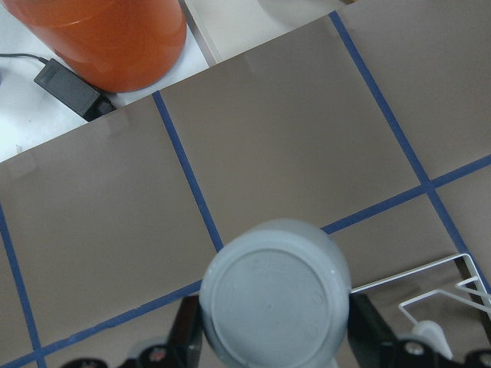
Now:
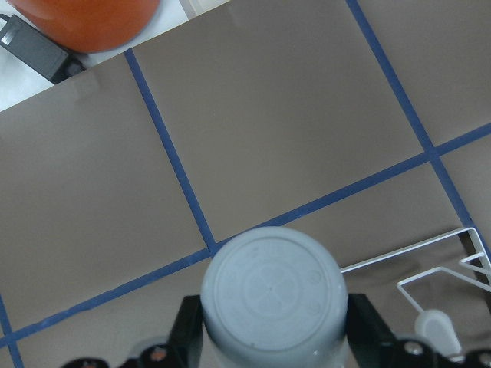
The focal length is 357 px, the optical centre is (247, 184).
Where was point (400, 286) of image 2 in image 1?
[401, 307]
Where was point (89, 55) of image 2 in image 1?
[118, 95]
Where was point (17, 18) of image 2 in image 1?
[54, 62]
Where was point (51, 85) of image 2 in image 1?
[84, 121]
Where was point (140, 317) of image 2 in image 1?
[161, 335]
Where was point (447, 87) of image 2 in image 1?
[440, 127]
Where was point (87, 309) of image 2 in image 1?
[112, 326]
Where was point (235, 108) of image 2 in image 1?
[250, 144]
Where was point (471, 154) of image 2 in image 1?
[463, 187]
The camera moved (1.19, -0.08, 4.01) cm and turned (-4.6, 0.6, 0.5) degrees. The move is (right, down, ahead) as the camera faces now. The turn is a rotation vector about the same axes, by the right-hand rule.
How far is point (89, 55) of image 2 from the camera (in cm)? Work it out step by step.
In image 1: (118, 95)
Lens distortion: small
With the camera's turn undone = (118, 95) rotated by (4.6, -0.6, -0.5) degrees = (110, 65)
Shift in x = 110 - 89 = 21 px
Pixels from centre = 110 - 247 = -137 px
Depth = (focal length · move right - pixels from centre · move ahead) / shift = (357 · 1.19 - (-137) · 4.01) / 21 = (424.83 - (-549.37)) / 21 = 974.2 / 21 = 46.4 cm
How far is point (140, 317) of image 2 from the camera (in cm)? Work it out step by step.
In image 1: (161, 335)
Lens distortion: small
With the camera's turn undone = (161, 335) rotated by (4.6, -0.6, -0.5) degrees = (161, 303)
Shift in x = 161 - 140 = 21 px
Pixels from centre = 161 - 247 = -86 px
Depth = (focal length · move right - pixels from centre · move ahead) / shift = (357 · 1.19 - (-86) · 4.01) / 21 = (424.83 - (-344.86)) / 21 = 769.69 / 21 = 36.7 cm
